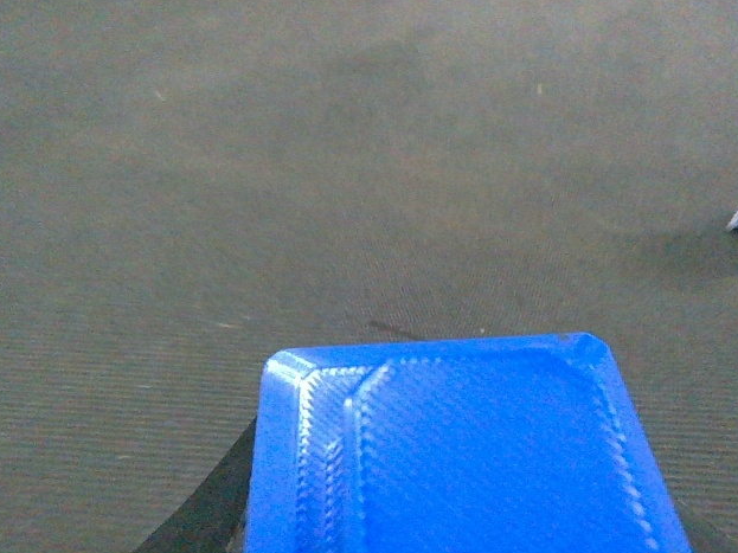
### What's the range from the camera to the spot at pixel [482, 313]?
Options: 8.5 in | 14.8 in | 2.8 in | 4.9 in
8.5 in

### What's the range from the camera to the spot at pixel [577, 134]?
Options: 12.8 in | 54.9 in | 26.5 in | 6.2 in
12.8 in

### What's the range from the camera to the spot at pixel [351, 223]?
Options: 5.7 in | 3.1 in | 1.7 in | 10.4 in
10.4 in

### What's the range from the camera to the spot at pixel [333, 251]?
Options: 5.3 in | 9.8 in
9.8 in

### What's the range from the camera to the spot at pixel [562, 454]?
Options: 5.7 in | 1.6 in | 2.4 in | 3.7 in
2.4 in

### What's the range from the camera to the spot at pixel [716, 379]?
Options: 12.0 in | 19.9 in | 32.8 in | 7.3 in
7.3 in

